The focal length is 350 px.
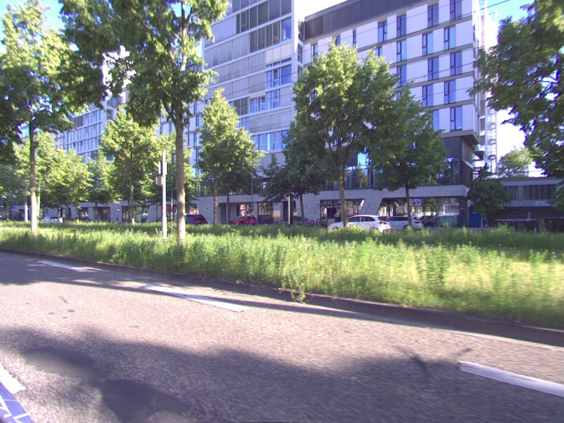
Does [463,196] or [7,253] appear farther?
[463,196]

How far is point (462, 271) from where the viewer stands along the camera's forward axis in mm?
5505

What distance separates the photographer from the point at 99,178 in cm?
5493

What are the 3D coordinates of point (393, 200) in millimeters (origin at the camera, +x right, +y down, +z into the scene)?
(13306, -1286, 42496)

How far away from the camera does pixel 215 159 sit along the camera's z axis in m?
24.5

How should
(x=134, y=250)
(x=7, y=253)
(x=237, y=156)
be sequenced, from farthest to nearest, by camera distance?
1. (x=237, y=156)
2. (x=7, y=253)
3. (x=134, y=250)

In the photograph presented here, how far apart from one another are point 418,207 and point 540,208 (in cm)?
1569

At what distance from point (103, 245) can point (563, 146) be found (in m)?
25.2

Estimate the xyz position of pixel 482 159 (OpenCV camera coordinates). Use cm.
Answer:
(2351, -595, 4215)

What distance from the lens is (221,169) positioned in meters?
24.4

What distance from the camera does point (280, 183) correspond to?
113 ft

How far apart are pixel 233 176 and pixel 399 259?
3164 centimetres

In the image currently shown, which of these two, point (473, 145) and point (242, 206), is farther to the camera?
point (242, 206)

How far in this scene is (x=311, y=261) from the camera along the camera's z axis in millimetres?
7326

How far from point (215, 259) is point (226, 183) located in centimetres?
2997

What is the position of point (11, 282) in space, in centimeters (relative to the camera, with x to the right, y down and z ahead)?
(-600, 153, 759)

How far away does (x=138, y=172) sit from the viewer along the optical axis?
29.9m

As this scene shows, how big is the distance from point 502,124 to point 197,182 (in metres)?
36.8

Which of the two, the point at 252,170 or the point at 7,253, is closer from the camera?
the point at 7,253

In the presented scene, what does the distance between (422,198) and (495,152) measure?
13515 millimetres

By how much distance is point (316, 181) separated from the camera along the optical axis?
32133mm

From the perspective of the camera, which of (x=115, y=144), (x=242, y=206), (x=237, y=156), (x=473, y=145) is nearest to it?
(x=237, y=156)

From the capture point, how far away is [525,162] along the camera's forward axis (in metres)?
47.2
